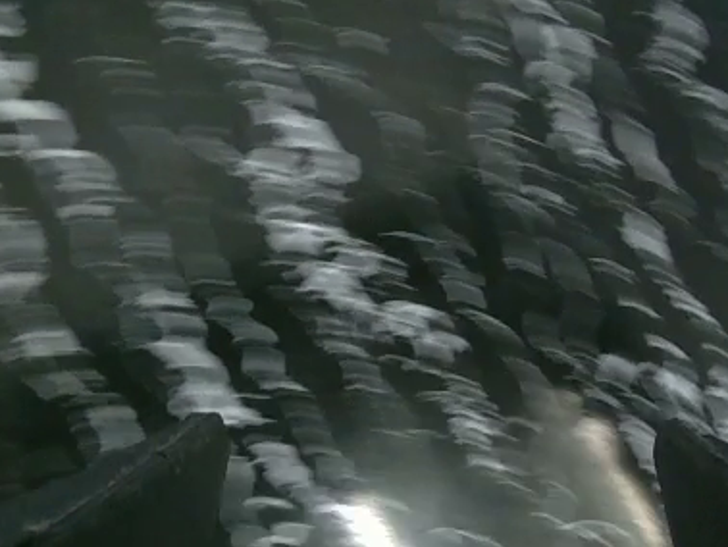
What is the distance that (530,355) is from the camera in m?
0.488

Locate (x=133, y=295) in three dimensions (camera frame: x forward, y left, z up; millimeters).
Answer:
(451, 131, -14)

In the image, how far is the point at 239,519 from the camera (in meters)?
0.424

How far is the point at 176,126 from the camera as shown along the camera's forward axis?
19.24 inches

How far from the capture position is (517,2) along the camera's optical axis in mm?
571

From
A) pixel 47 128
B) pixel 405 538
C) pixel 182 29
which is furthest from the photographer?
pixel 182 29

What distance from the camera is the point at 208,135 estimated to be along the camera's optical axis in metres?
0.490

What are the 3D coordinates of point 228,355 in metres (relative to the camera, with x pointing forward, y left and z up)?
(0.451, 0.079, -0.049)

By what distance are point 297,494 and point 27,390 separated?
0.157 metres

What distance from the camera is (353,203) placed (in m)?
0.496

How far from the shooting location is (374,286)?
0.482m

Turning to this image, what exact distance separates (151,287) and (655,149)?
37.4 cm

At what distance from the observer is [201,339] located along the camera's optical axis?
0.451m

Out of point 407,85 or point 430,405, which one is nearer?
point 430,405

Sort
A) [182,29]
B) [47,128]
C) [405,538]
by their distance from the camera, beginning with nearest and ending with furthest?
[405,538], [47,128], [182,29]

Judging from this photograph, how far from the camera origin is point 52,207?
0.458 metres

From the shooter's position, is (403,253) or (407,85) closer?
(403,253)

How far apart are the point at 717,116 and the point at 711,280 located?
14.0cm

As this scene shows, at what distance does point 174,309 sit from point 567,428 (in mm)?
257

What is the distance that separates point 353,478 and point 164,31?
0.305 m

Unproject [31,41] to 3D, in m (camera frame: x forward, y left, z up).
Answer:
(0.487, 0.197, 0.138)

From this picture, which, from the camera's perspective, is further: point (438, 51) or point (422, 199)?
point (438, 51)

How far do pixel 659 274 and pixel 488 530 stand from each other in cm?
22.4
